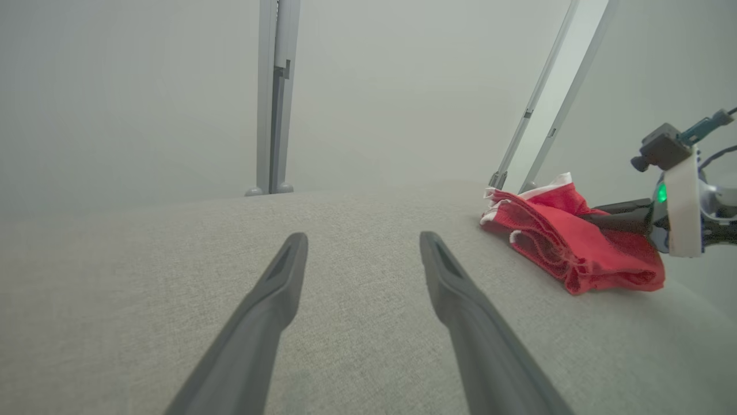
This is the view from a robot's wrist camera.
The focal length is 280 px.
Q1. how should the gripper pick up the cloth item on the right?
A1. Pinch it firmly through several layers and lift slowly so the folds don't slip out.

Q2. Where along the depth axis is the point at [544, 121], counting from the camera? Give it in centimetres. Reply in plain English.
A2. In this image, the depth of the point at [544, 121] is roughly 113.1 centimetres.

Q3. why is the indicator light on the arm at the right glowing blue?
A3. It isn't blue, the light on that arm is glowing green.

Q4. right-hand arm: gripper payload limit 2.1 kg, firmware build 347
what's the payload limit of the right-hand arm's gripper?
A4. The payload limit is 2.1 kg.

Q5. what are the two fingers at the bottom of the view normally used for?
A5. gripping and holding objects

